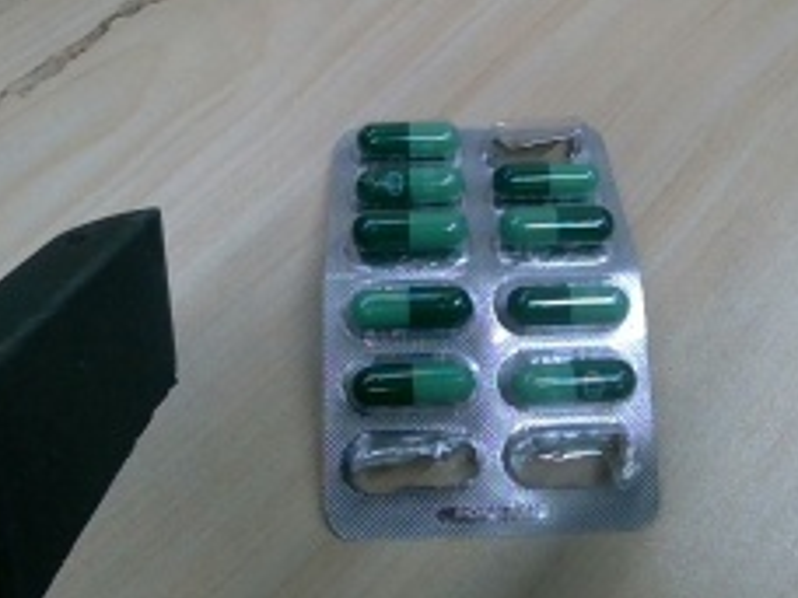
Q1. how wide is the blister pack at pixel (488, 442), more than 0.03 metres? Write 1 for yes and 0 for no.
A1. 1

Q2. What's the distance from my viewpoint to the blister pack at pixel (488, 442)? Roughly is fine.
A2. Somewhere near 13 centimetres.

